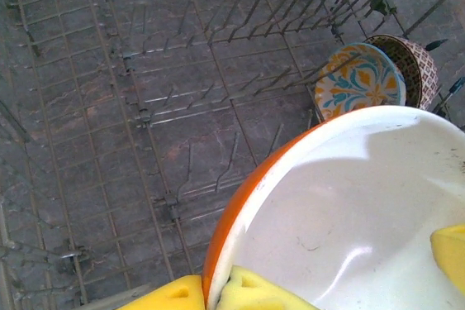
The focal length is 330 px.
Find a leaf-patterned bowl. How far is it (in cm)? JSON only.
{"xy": [368, 80], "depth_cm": 38.7}
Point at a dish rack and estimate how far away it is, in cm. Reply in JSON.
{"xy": [128, 93], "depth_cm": 41.3}
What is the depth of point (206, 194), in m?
0.388
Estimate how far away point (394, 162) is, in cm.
12.2
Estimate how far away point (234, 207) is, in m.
0.086
